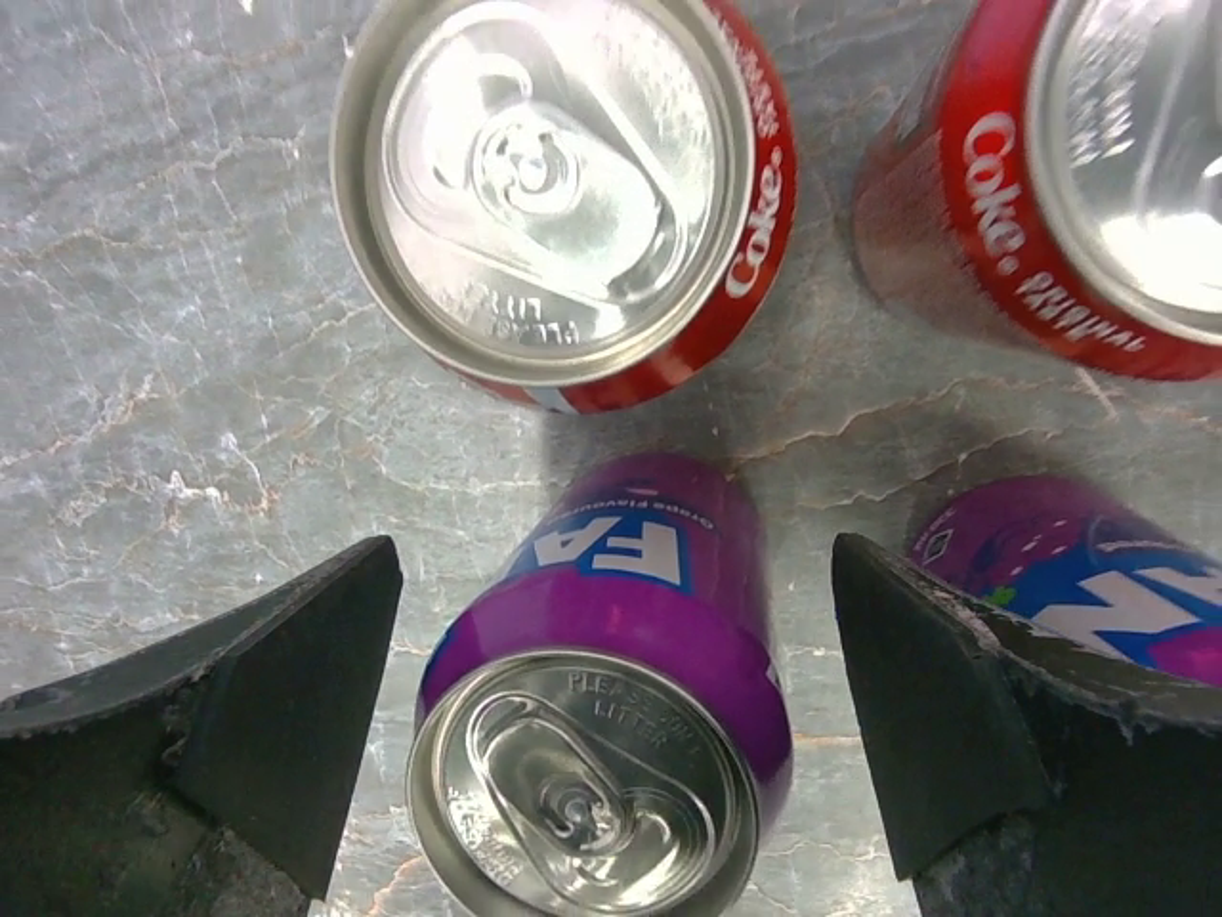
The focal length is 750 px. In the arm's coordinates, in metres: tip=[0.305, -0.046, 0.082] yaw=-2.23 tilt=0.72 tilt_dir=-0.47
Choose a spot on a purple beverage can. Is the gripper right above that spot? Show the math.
Purple beverage can: pixel (600, 768)
Spot straight below the gripper: (610, 553)
Offset right in the image ≈ 0.005 m
Offset up in the image ≈ -0.019 m
Image right, in the arm's axes = (cos(yaw), sin(yaw)) = (cos(-2.23), sin(-2.23)) = (-0.612, -0.790)
Image up, in the arm's axes = (-sin(yaw), cos(yaw)) = (0.790, -0.612)
Move = offset right × image right + offset up × image up = 0.005 × (-0.612, -0.790) + (-0.019) × (0.790, -0.612) = (-0.018, 0.008) m
Goal = tip + move = (0.305, -0.046) + (-0.018, 0.008) = (0.287, -0.038) m
Distance to move = √((-0.018)² + 0.008²) = 0.01970 m
Lined up (within 0.02 m)? 0.01970 < 0.02, so yes
